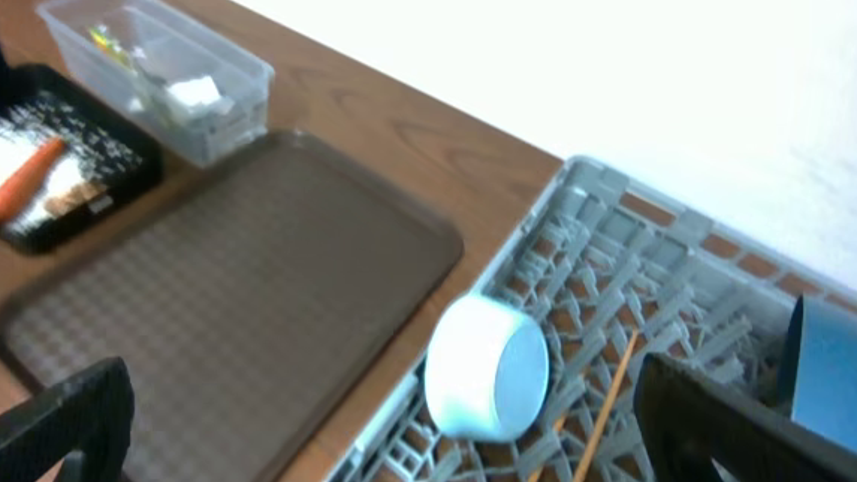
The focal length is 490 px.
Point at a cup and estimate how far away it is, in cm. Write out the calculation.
Pixel: (488, 354)
Edges: (477, 439), (497, 301)
Size in pixels = √((497 − 477)² + (439 − 301)²) = 139 px
Actual size ≈ 10.3 cm
Distance from the camera = focal length × actual size / size in pixels = 490 × 10.3 / 139 = 36.3 cm
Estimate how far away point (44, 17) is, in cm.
61.0
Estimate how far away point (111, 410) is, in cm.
8.4
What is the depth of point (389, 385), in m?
0.452
